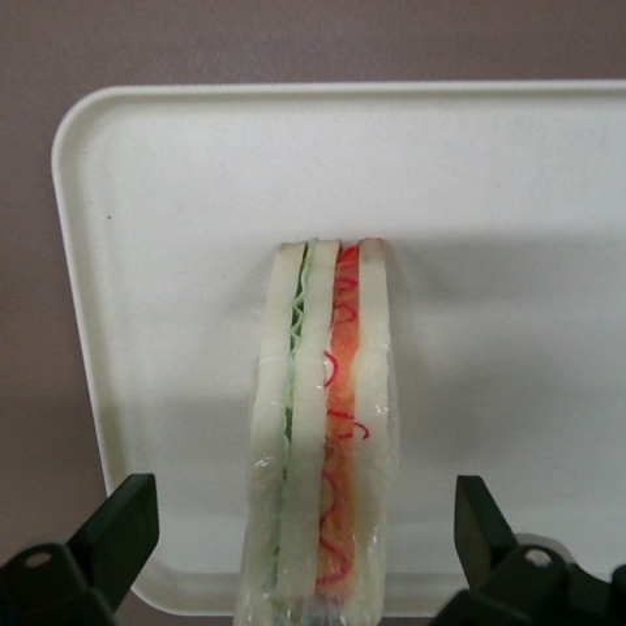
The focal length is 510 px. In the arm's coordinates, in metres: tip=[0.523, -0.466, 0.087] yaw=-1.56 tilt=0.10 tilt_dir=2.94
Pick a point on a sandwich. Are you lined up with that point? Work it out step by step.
Sandwich: at (325, 417)
Going straight down, the gripper lands at: (310, 481)
Gap right in the image ≈ 0.004 m
Gap up in the image ≈ 0.017 m
Image right, in the arm's axes = (cos(yaw), sin(yaw)) = (cos(-1.56), sin(-1.56)) = (0.011, -1.000)
Image up, in the arm's axes = (-sin(yaw), cos(yaw)) = (1.000, 0.011)
Move = gap right × image right + gap up × image up = 0.004 × (0.011, -1.000) + 0.017 × (1.000, 0.011) = (0.017, -0.004) m
Target = tip + move = (0.523, -0.466) + (0.017, -0.004) = (0.540, -0.470) m
Length of the move = √(0.017² + (-0.004)²) = 0.017 m
Lined up (within 0.02 m)? 0.017 < 0.02, so yes
